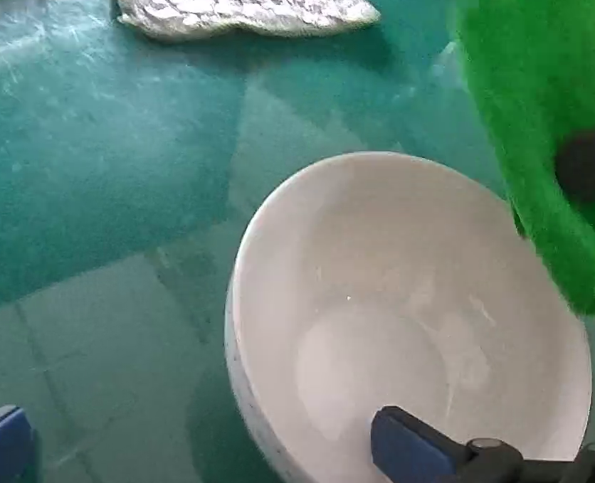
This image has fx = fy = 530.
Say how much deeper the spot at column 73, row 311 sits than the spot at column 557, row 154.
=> 0.041 m
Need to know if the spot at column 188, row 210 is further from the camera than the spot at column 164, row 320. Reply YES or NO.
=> YES
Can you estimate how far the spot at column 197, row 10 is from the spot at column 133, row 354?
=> 0.193 m
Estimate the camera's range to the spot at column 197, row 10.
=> 0.267 m
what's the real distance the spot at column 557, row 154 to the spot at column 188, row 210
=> 0.135 m
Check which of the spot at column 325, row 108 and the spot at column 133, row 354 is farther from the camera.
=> the spot at column 325, row 108
